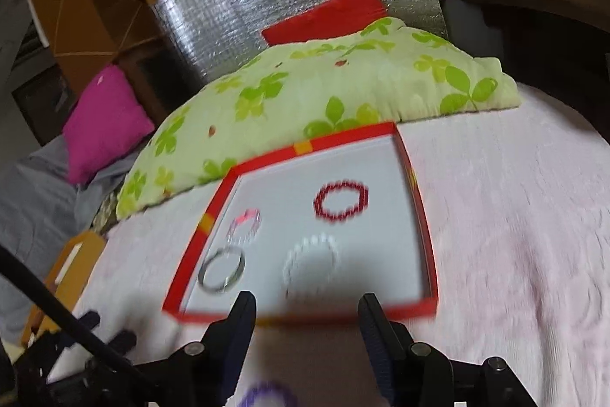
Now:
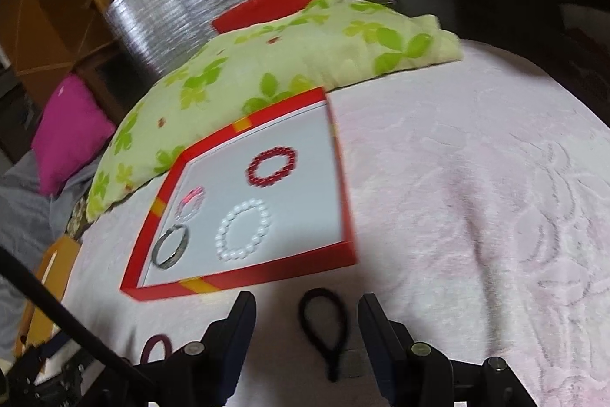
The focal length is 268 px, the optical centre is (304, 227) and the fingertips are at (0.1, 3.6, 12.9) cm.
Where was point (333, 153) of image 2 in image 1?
[409, 197]
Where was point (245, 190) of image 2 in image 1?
[312, 222]
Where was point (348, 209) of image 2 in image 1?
[432, 264]
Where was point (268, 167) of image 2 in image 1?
[338, 200]
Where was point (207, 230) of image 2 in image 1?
[266, 259]
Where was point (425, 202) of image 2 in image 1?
[495, 261]
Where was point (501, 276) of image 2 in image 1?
[556, 339]
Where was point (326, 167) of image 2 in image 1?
[401, 211]
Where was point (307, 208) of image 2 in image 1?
[384, 255]
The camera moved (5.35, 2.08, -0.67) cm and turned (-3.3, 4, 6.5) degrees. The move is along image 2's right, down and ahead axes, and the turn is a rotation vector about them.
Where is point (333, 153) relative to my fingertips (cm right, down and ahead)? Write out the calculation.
Same point in image 1: (409, 197)
Lens distortion: too large to triangulate
Depth by eye ≈ 27.9 cm
Right of the camera ≈ 3.1 cm
Down from the camera ≈ -8.0 cm
Offset = (right, down, depth) - fingertips = (3.1, -8.0, 27.9) - (0.1, 3.6, 12.9) = (3.0, -11.6, 15.0) cm
Between the fingers? no
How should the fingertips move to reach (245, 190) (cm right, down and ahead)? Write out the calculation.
Same point in image 1: (312, 222)
Lens distortion: small
Corrected for the turn = (312, 222) rotated by (3.3, -4, -6.5) degrees = (292, 207)
Shift in x = 292 - 245 = 47 px
Pixels from centre = 292 - 304 = -12 px
Depth = (focal length · move right - pixels from centre · move ahead) / shift = (268 · 5.35 - (-12) · (-0.67)) / 47 = (1433.8 - 8.04) / 47 = 1425.76 / 47 = 30.3 cm
Right of the camera ≈ -6.8 cm
Down from the camera ≈ -4.3 cm
Offset = (right, down, depth) - fingertips = (-6.8, -4.3, 30.3) - (0.1, 3.6, 12.9) = (-6.9, -7.9, 17.4) cm
Between the fingers? no
